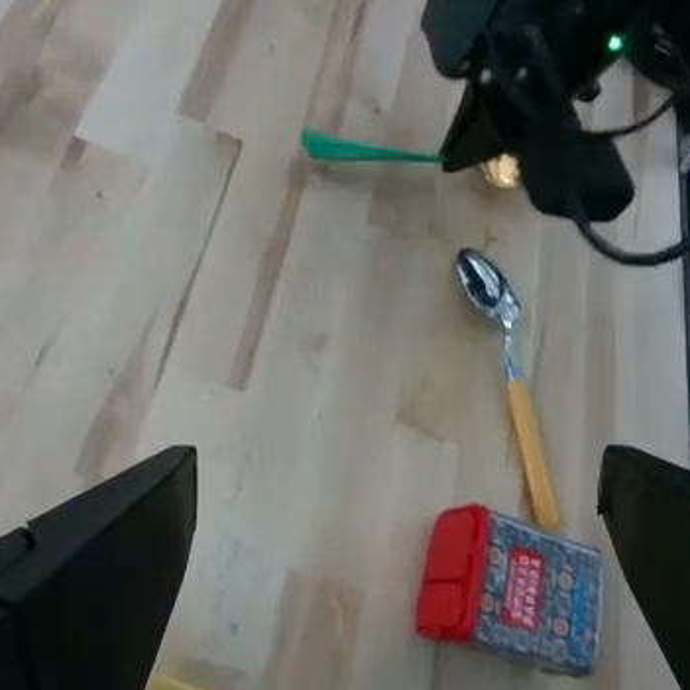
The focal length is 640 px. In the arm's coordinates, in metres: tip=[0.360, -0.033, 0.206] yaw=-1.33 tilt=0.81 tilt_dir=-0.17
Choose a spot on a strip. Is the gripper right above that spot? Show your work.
Strip: pixel (370, 146)
Going straight down, the gripper lands at: (188, 559)
Error right in the picture ~ 0.093 m
Error up in the picture ~ 0.261 m
Picture right, in the arm's axes = (cos(yaw), sin(yaw)) = (cos(-1.33), sin(-1.33)) = (0.238, -0.971)
Picture up, in the arm's axes = (-sin(yaw), cos(yaw)) = (0.971, 0.238)
Move = error right * picture right + error up * picture up = 0.093 * (0.238, -0.971) + 0.261 * (0.971, 0.238) = (0.276, -0.028) m
Goal = tip + move = (0.360, -0.033) + (0.276, -0.028) = (0.636, -0.061) m
Length of the move = sqrt(0.276**2 + (-0.028)**2) = 0.277 m
Lined up (within 0.02 m)? 0.277 >= 0.02, so no
